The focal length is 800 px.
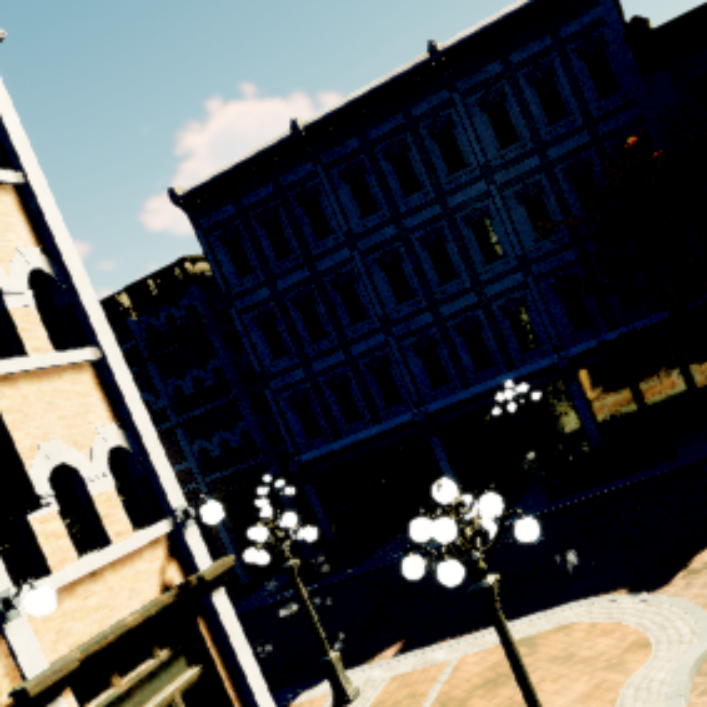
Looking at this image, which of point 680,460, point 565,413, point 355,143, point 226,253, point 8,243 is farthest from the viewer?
point 226,253

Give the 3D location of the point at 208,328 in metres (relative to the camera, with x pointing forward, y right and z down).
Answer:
(29.88, -5.00, -0.82)

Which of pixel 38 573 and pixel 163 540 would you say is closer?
pixel 38 573

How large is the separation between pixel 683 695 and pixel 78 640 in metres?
7.01

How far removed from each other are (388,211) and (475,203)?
9.45 feet

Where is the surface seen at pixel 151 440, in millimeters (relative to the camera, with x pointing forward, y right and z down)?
(11377, -2689, 1229)

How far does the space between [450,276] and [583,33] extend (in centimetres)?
803

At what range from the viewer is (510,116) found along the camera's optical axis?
24231mm

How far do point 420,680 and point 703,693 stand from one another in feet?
17.6

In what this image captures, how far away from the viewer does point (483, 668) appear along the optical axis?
12.4 metres

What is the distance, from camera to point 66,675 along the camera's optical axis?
8.90m

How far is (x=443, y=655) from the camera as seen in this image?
13.7 metres

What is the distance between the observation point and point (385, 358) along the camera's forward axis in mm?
26636

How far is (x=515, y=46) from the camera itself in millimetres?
23796

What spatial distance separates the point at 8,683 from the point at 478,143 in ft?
66.5

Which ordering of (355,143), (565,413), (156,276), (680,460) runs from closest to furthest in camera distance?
1. (680,460)
2. (565,413)
3. (355,143)
4. (156,276)

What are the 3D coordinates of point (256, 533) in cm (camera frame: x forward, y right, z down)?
(1342, -154, 301)

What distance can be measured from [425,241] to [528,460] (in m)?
8.12

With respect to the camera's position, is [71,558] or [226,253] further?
[226,253]

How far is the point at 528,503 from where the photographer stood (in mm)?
23014

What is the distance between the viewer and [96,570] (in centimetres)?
989

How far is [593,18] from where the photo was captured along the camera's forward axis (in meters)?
22.9

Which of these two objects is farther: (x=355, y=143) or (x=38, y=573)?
(x=355, y=143)
